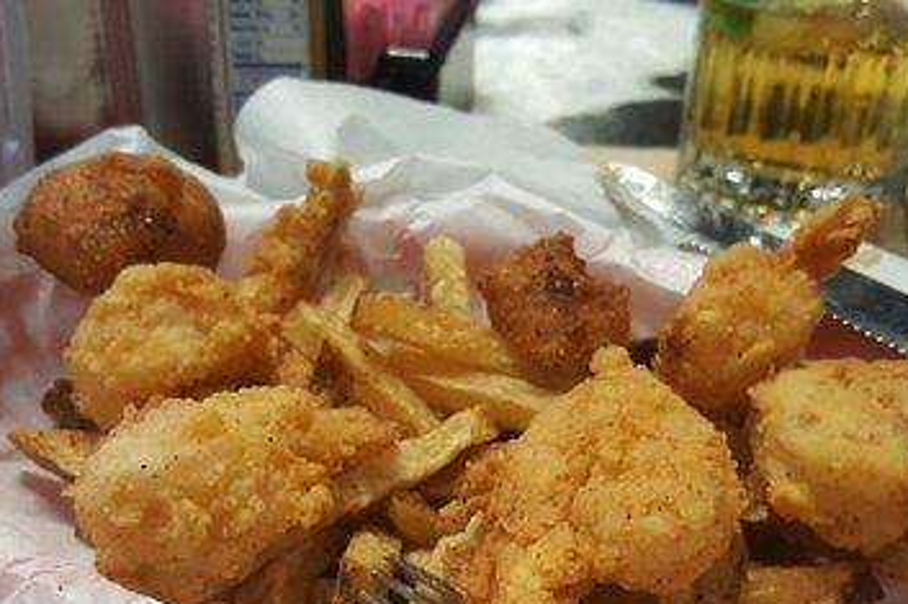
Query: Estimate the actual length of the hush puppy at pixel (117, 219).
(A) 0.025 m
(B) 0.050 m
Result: (B) 0.050 m
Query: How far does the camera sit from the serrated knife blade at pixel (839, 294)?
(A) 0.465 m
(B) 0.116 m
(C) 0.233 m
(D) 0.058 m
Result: (A) 0.465 m
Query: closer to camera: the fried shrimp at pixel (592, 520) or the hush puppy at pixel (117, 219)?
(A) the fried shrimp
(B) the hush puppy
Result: (A) the fried shrimp
